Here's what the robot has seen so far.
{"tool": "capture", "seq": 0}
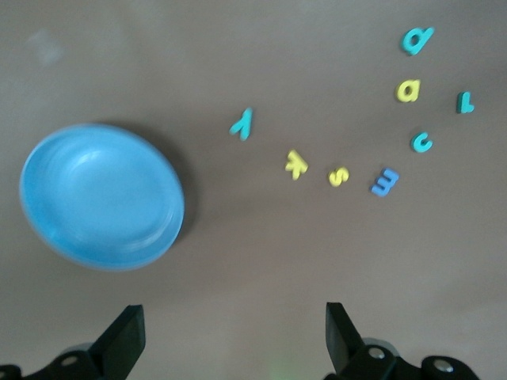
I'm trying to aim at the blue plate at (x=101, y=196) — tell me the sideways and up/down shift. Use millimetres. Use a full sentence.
The lateral and vertical move bringing the gripper in line with the blue plate at (x=101, y=196) is 193 millimeters to the left and 37 millimeters up.
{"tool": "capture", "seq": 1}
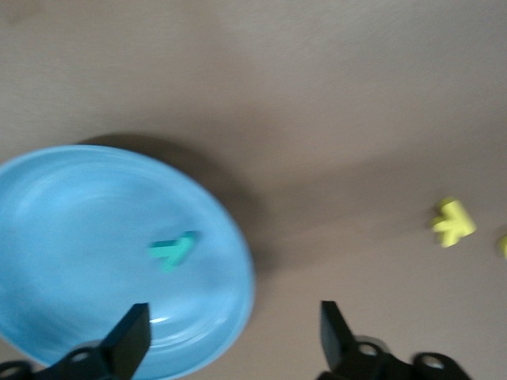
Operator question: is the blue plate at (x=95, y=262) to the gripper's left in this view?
yes
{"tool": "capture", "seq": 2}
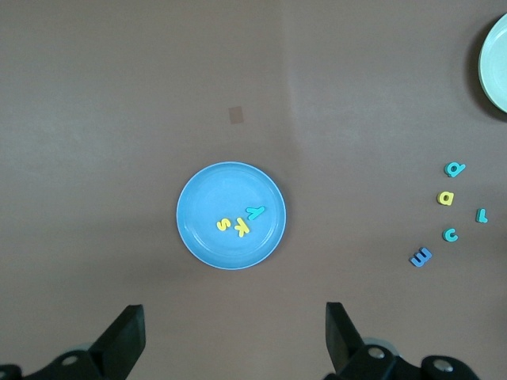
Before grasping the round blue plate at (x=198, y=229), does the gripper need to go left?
yes
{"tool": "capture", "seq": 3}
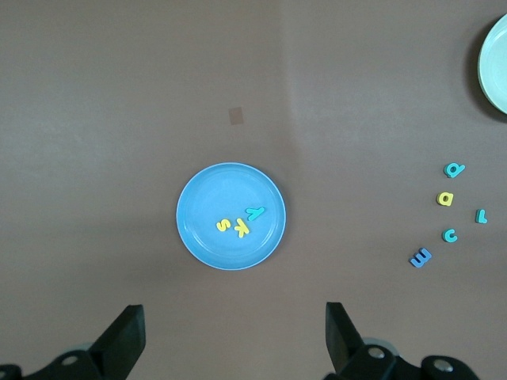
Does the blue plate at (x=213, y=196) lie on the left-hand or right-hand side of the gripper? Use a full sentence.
Horizontally, the blue plate at (x=213, y=196) is offset from the gripper to the left.
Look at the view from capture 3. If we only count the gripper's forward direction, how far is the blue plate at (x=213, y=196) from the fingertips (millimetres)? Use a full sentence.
The gripper's remaining advance to be level with the blue plate at (x=213, y=196) is 408 millimeters.
